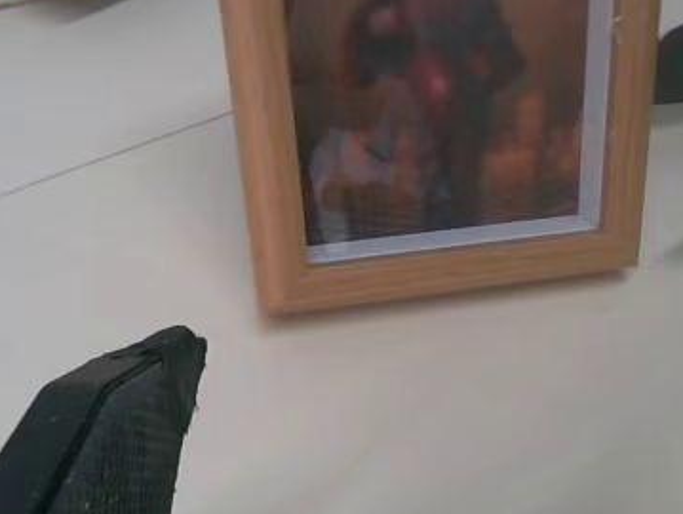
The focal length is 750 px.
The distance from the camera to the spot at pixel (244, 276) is 8.4 inches.
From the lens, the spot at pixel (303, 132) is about 8.0 inches away.
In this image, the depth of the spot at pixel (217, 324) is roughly 7.9 inches.
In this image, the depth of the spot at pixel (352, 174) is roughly 8.2 inches.
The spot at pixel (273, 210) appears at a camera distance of 7.9 inches.
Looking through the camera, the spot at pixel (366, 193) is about 8.3 inches away.
